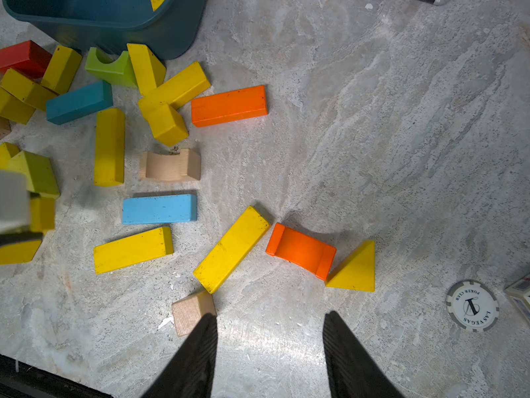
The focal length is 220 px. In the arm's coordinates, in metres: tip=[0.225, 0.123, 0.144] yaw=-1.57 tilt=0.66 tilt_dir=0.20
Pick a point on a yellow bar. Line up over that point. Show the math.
Yellow bar: pixel (110, 119)
Where the gripper would land: (284, 275)
Gap right in the picture ~ -0.219 m
Gap up in the picture ~ 0.173 m
Picture right, in the arm's axes = (cos(yaw), sin(yaw)) = (cos(-1.57), sin(-1.57)) = (0.001, -1.000)
Picture up, in the arm's axes = (-sin(yaw), cos(yaw)) = (1.000, 0.001)
Move = gap right * picture right + gap up * picture up = -0.219 * (0.001, -1.000) + 0.173 * (1.000, 0.001) = (0.173, 0.219) m
New position = tip + move = (0.225, 0.123) + (0.173, 0.219) = (0.398, 0.342) m
Length of the move = sqrt(0.173**2 + 0.219**2) = 0.279 m
Already lined up (within 0.02 m)? 0.279 >= 0.02, so no
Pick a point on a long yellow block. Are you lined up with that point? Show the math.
Long yellow block: pixel (249, 228)
Where the gripper would land: (284, 275)
Gap right in the picture ~ -0.036 m
Gap up in the picture ~ 0.044 m
Picture right, in the arm's axes = (cos(yaw), sin(yaw)) = (cos(-1.57), sin(-1.57)) = (0.001, -1.000)
Picture up, in the arm's axes = (-sin(yaw), cos(yaw)) = (1.000, 0.001)
Move = gap right * picture right + gap up * picture up = -0.036 * (0.001, -1.000) + 0.044 * (1.000, 0.001) = (0.044, 0.036) m
New position = tip + move = (0.225, 0.123) + (0.044, 0.036) = (0.269, 0.159) m
Length of the move = sqrt(0.044**2 + 0.036**2) = 0.057 m
Lined up (within 0.02 m)? 0.057 >= 0.02, so no
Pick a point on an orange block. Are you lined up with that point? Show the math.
Orange block: pixel (293, 246)
Where the gripper would land: (284, 275)
Gap right in the picture ~ 0.010 m
Gap up in the picture ~ 0.028 m
Picture right, in the arm's axes = (cos(yaw), sin(yaw)) = (cos(-1.57), sin(-1.57)) = (0.001, -1.000)
Picture up, in the arm's axes = (-sin(yaw), cos(yaw)) = (1.000, 0.001)
Move = gap right * picture right + gap up * picture up = 0.010 * (0.001, -1.000) + 0.028 * (1.000, 0.001) = (0.028, -0.010) m
New position = tip + move = (0.225, 0.123) + (0.028, -0.010) = (0.253, 0.113) m
Length of the move = sqrt(0.028**2 + (-0.010)**2) = 0.030 m
Lined up (within 0.02 m)? 0.030 >= 0.02, so no
